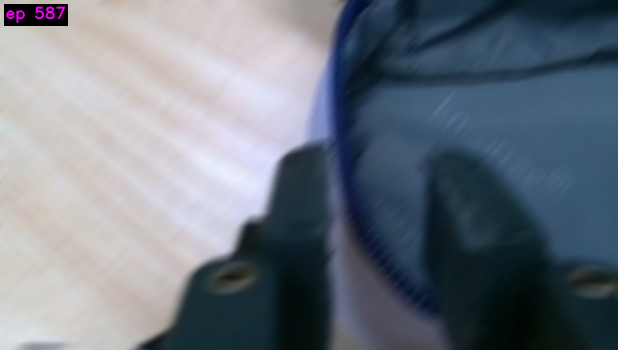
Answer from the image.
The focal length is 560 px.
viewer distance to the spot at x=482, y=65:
17.7 cm
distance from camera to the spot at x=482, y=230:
7.6 cm
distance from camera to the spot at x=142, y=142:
17.9 cm
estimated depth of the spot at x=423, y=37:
17.8 cm
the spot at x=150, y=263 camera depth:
15.7 cm
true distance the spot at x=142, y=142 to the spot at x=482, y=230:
12.9 cm
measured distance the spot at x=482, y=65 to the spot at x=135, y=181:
11.5 cm
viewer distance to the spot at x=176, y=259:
15.7 cm
